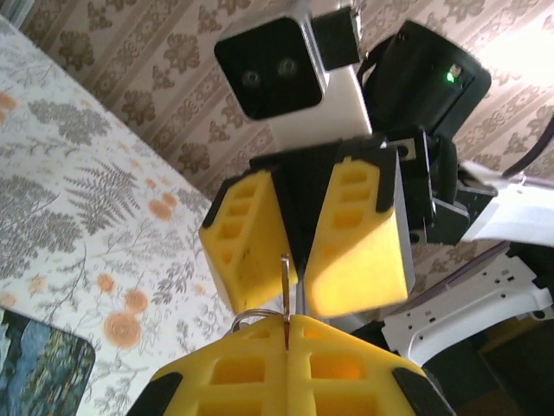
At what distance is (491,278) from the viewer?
16.25 inches

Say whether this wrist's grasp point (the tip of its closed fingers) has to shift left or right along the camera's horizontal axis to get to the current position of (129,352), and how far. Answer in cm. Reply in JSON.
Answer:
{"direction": "left", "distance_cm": 15.2}

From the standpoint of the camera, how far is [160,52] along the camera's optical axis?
0.607m

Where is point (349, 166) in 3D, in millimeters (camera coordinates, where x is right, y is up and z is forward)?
(28, 17, 135)

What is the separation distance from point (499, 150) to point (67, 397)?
0.758 meters

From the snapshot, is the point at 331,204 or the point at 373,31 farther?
the point at 373,31

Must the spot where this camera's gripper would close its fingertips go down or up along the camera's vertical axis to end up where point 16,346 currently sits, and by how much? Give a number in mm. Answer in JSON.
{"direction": "down", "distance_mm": 49}

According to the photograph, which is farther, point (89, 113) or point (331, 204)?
point (89, 113)

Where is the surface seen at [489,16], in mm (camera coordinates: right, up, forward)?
(352, 323, 561)

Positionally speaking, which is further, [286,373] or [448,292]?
[448,292]

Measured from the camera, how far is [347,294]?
0.337 feet

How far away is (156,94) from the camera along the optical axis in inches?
25.14

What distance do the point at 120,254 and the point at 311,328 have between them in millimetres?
384

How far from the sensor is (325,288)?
99 mm

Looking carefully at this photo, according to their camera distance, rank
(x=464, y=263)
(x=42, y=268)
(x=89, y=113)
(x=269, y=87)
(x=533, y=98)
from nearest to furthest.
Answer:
1. (x=269, y=87)
2. (x=42, y=268)
3. (x=89, y=113)
4. (x=533, y=98)
5. (x=464, y=263)

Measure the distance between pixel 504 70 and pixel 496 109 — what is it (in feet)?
0.223

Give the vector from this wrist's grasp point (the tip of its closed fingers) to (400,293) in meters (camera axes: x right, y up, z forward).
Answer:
(0.038, 0.006, 0.018)

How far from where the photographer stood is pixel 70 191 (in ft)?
1.349

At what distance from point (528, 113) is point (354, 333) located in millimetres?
525

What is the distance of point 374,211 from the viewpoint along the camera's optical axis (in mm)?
109

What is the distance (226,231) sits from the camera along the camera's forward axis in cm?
13.4

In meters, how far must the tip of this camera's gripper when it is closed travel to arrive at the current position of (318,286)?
0.016

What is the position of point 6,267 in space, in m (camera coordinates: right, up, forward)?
(-0.246, -0.053, 0.300)

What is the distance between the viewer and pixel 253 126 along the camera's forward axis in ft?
2.153

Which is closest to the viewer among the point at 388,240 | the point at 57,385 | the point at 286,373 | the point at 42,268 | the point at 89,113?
the point at 286,373

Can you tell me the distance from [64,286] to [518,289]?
494 mm

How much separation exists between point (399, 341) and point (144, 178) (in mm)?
451
